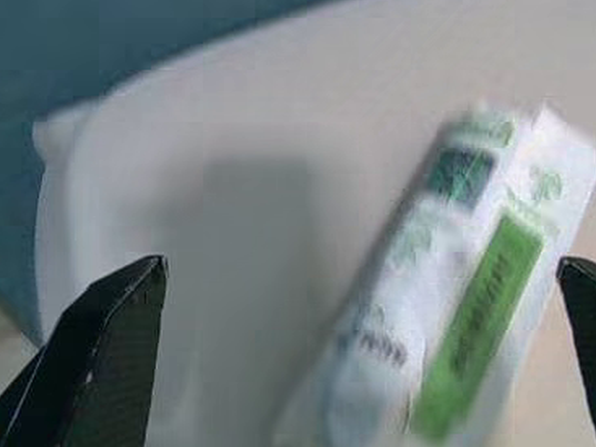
which is deeper the green label at (479,327) or point (234,230)
Point (234,230)
In this picture, how far from the camera is point (142,239)? A rough figure will do.
Approx. 207 mm
Camera distance of point (161,112)? A rough figure will do.
Approx. 241 mm
